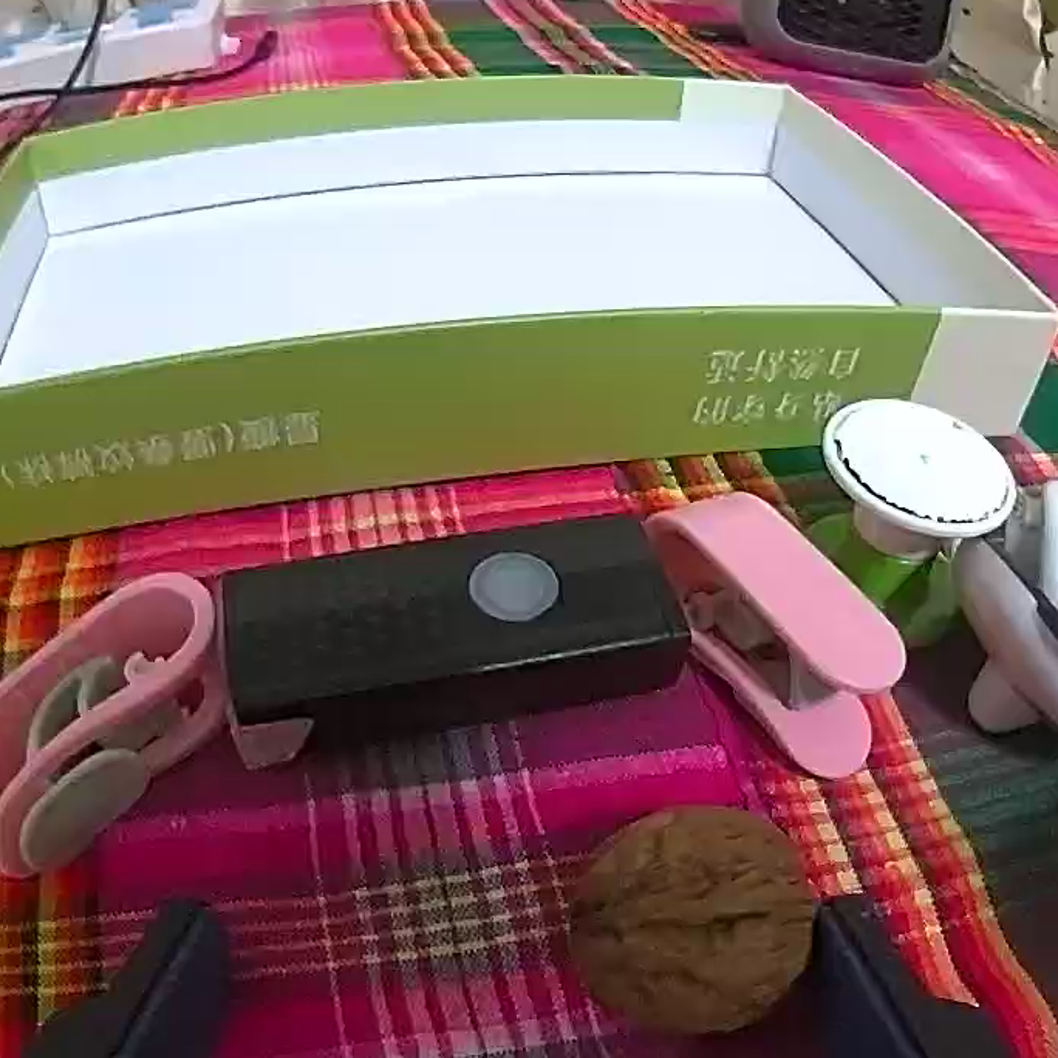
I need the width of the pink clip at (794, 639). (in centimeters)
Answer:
2.5 cm.
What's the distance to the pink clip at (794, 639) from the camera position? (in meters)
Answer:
0.130 m.
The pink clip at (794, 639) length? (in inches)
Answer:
1.8 in.
